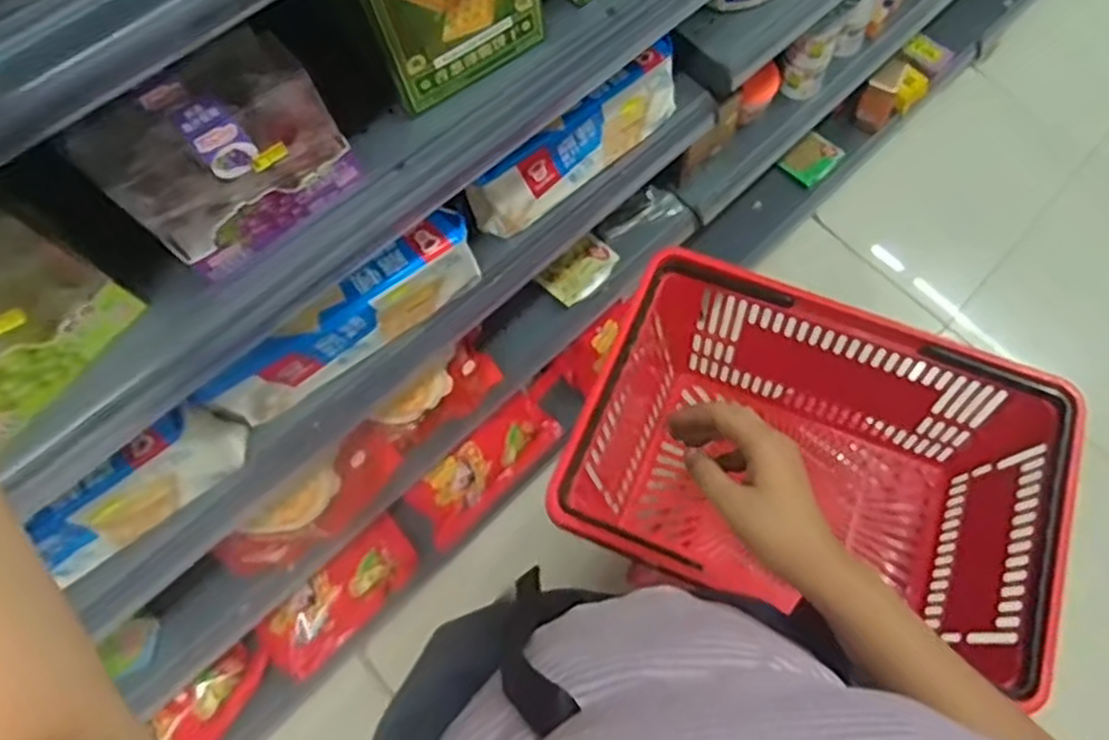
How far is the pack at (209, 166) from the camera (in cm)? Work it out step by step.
Endpoints: (118, 209), (317, 88)
Real span ≈ 14.2 cm
Span in pixels = √((317 − 118)² + (209 − 88)²) = 233 px
Focal length ≈ 770 px
Distance = focal length × real span / span in pixels = 770 × 14.2 / 233 = 46.9 cm
